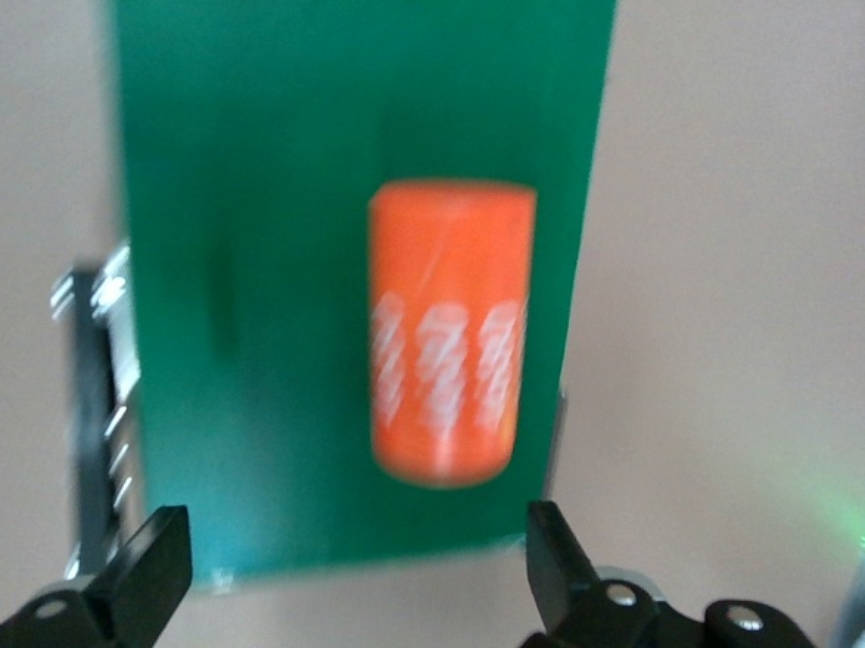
How far is the orange cylinder from where the fingertips are in m? Round it. Number only. 0.08
